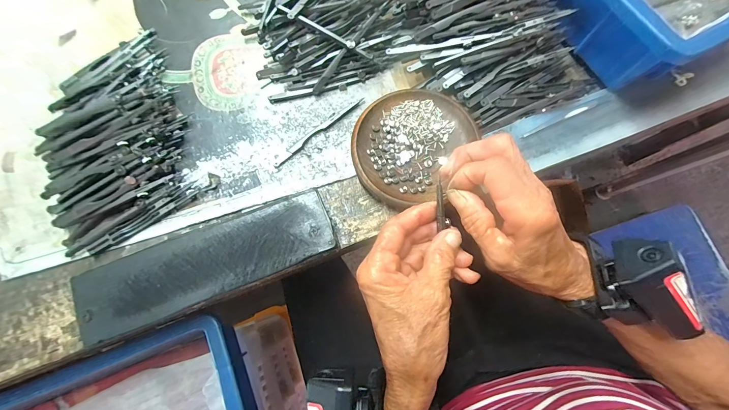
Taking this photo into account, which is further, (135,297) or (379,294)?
(135,297)

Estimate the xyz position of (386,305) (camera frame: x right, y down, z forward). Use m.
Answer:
(0.014, 0.063, 0.196)

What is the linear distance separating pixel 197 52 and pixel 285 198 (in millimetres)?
191

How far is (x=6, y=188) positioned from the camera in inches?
11.28

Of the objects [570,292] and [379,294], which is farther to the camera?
[570,292]

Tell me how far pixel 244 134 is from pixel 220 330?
0.19 metres

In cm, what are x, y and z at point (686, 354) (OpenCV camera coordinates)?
(23.1, 10.8, 22.6)

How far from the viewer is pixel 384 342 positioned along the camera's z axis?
19.6cm

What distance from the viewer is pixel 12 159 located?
0.29 m

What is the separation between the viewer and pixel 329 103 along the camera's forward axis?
311 millimetres

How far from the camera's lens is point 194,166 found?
295mm

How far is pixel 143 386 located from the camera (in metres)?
0.33

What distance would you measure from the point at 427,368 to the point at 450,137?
198mm

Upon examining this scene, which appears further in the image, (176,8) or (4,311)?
(176,8)

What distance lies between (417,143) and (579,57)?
194mm

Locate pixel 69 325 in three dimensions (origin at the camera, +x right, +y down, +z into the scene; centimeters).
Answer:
(-24.0, 9.8, 25.5)

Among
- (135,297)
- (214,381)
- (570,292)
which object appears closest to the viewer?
(570,292)

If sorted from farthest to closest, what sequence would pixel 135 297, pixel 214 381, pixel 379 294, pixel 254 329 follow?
pixel 254 329, pixel 214 381, pixel 135 297, pixel 379 294

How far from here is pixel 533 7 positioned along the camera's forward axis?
0.28 meters

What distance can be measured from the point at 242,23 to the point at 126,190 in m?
0.21

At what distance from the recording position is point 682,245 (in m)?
0.82

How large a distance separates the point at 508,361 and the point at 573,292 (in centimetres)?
17.6

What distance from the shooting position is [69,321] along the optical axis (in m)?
0.26
